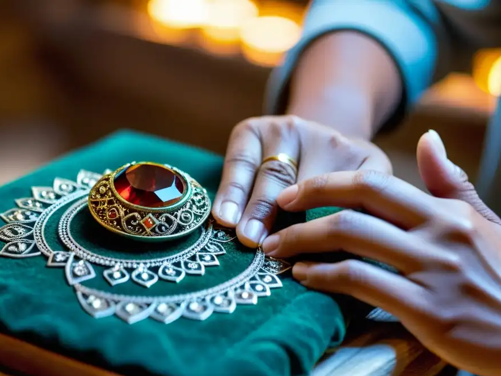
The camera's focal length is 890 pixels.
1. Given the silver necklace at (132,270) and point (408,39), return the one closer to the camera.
The silver necklace at (132,270).
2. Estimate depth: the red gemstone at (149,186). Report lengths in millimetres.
487 millimeters.
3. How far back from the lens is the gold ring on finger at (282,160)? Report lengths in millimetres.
534 millimeters.
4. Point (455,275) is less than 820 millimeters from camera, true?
Yep.
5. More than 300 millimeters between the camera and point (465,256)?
Yep.
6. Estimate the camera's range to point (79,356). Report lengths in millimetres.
415 millimeters.
